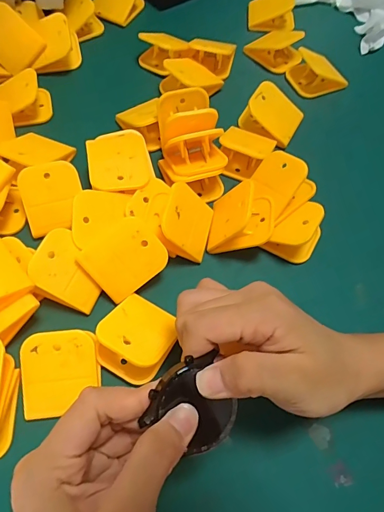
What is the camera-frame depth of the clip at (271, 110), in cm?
36.4
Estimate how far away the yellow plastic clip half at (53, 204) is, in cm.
30.6
